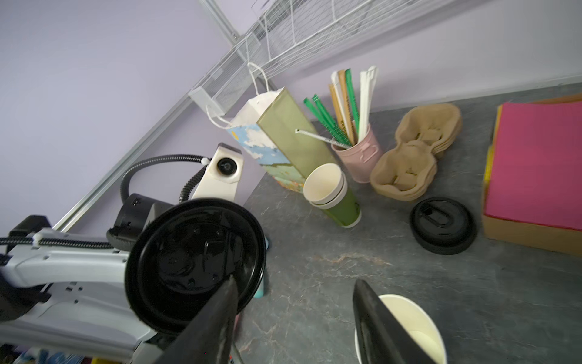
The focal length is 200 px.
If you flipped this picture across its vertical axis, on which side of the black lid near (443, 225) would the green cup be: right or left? right
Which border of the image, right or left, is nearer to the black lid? right
